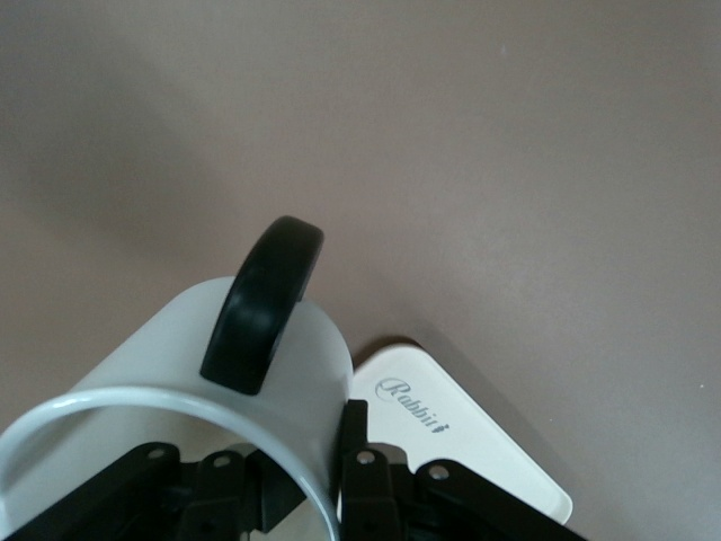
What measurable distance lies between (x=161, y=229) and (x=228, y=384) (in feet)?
0.847

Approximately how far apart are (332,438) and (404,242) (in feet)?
0.801

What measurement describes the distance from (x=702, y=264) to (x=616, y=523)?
0.316 meters

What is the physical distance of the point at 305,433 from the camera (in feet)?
0.372

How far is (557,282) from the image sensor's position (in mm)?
383

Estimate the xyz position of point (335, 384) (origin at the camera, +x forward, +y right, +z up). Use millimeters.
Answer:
(145, -10, -36)

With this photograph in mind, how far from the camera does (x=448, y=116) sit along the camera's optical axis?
1.066ft

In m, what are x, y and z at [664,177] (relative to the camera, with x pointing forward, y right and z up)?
(0.361, 0.250, 0.082)

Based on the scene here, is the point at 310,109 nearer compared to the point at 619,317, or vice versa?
the point at 310,109

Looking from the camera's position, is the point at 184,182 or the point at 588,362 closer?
the point at 184,182

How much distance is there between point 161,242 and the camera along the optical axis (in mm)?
330

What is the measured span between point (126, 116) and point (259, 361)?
0.270m

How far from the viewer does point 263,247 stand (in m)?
0.113

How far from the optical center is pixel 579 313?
39.7cm

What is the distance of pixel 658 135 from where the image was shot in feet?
1.143

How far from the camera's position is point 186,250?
1.096 ft

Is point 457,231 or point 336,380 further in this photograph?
point 457,231

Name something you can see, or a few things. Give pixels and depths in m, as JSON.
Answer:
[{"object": "black handle", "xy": [261, 304], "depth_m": 0.105}, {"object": "cup", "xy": [192, 382], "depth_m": 0.104}]
